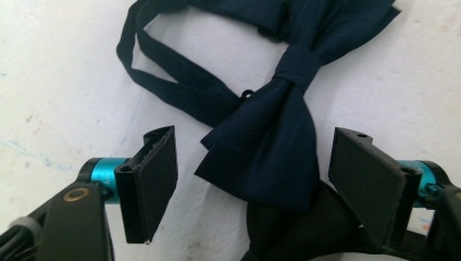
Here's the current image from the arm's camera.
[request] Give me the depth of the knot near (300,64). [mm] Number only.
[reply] 98
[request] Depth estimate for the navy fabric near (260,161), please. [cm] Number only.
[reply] 10.0
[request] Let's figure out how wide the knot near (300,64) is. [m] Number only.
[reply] 0.016
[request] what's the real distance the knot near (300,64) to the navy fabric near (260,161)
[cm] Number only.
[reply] 4.4
